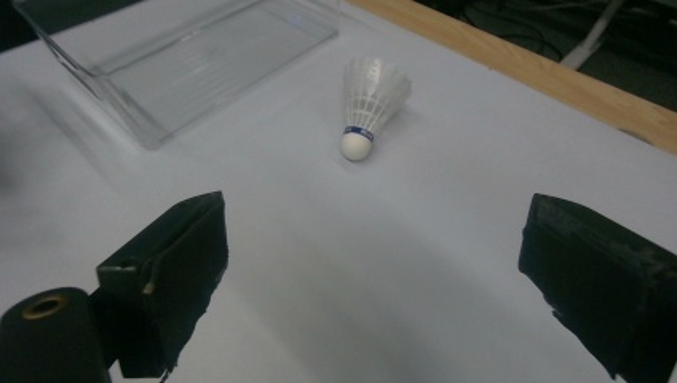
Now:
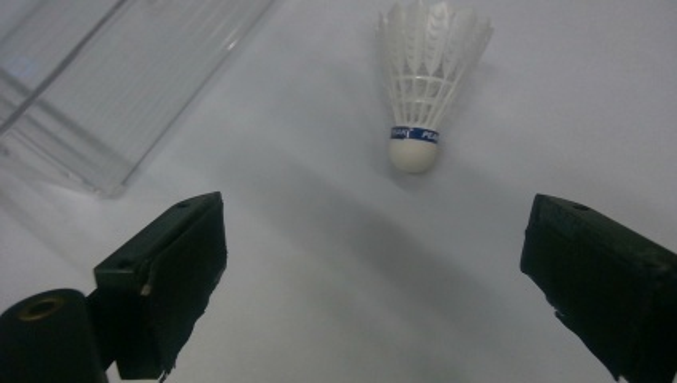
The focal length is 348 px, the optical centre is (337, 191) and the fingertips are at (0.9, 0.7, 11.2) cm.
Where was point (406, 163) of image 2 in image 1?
[350, 151]
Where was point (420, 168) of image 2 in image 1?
[359, 157]
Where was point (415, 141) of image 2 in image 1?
[357, 135]
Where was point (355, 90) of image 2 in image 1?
[327, 113]
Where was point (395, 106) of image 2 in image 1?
[347, 117]
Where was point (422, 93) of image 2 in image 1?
[363, 107]
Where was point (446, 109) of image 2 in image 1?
[378, 121]
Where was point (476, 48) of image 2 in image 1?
[398, 89]
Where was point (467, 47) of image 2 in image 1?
[391, 85]
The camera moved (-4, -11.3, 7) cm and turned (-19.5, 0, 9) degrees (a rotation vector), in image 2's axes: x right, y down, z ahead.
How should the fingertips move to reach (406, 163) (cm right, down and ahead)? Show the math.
Same point in image 1: (350, 151)
Lens distortion: small
Corrected for the turn = (350, 151) rotated by (19.5, 0, -9) degrees = (334, 20)
Disparity in y = 20 - 163 = -143 px
Pixels from centre = 20 - 191 = -171 px
Depth = (focal length * move down - pixels from centre * move ahead) / disparity = (348 * (-11.3) - (-171) * 7) / (-143) = (-3932.4 - (-1197)) / (-143) = -2735.4 / (-143) = 19.1 cm
Right of the camera = (x - centre x) * depth / focal length = (406 - 337) * 19.1 / 348 = 3.8 cm
Down from the camera = (y - centre y) * depth / focal length = (163 - 191) * 19.1 / 348 = -1.5 cm
From the fingertips = (right, down, depth) - fingertips = (3.8, -1.5, 19.1) - (0.9, 0.7, 11.2) = (2.9, -2.2, 7.9) cm
Would the fingertips close on that exact spot? no
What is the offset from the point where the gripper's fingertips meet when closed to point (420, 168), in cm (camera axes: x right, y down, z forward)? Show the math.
Same point in image 1: (359, 157)
Lens distortion: small
Corrected for the turn = (359, 157) rotated by (19.5, 0, -9) degrees = (345, 25)
Disparity in y = 25 - 168 = -143 px
Pixels from centre = 25 - 191 = -166 px
Depth = (focal length * move down - pixels from centre * move ahead) / disparity = (348 * (-11.3) - (-166) * 7) / (-143) = (-3932.4 - (-1162)) / (-143) = -2770.4 / (-143) = 19.4 cm
Right of the camera = (x - centre x) * depth / focal length = (420 - 337) * 19.4 / 348 = 4.6 cm
Down from the camera = (y - centre y) * depth / focal length = (168 - 191) * 19.4 / 348 = -1.3 cm
From the fingertips = (right, down, depth) - fingertips = (4.6, -1.3, 19.4) - (0.9, 0.7, 11.2) = (3.7, -2.0, 8.2) cm
Would the fingertips close on that exact spot? no
